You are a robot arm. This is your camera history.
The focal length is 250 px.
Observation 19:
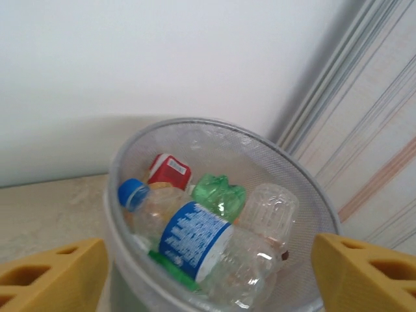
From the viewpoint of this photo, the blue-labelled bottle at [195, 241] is 0.200 m away.
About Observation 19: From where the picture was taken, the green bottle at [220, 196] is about 0.283 m away.
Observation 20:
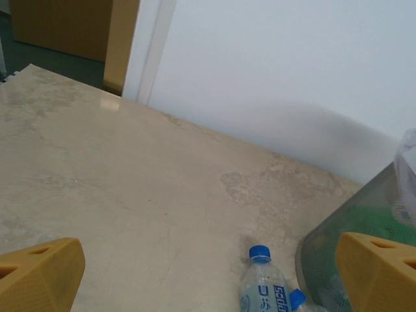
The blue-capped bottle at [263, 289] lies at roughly 0.330 m from the camera.
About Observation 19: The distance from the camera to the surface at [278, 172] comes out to 0.377 m.
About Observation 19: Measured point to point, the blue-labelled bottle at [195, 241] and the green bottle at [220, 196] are 0.089 m apart.
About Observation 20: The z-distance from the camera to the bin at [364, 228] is 0.336 m.
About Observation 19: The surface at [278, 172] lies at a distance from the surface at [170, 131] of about 0.170 m.
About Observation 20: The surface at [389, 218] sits 0.304 m from the camera.
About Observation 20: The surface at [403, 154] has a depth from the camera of 0.299 m.
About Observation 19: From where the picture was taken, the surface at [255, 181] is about 0.400 m away.
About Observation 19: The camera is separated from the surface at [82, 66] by 0.437 m.
